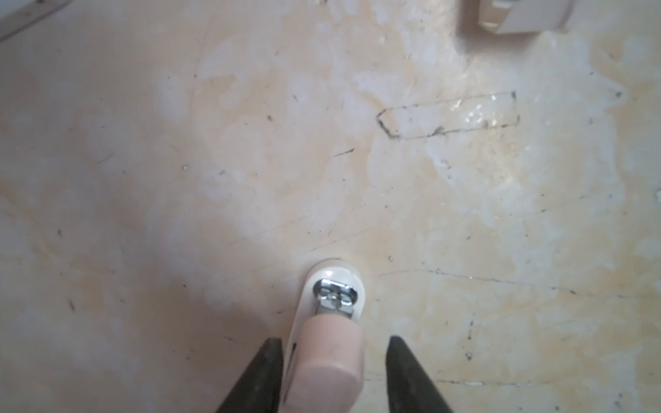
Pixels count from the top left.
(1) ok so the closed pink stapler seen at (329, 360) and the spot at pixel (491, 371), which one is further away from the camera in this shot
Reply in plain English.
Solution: Depth comparison of the closed pink stapler seen at (329, 360) and the spot at pixel (491, 371): the farther is the spot at pixel (491, 371).
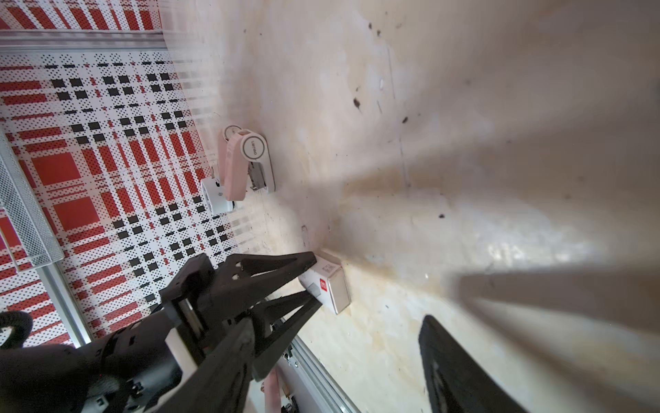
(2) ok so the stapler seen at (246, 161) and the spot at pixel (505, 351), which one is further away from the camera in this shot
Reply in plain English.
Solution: Depth comparison of the stapler seen at (246, 161) and the spot at pixel (505, 351): the farther is the stapler seen at (246, 161).
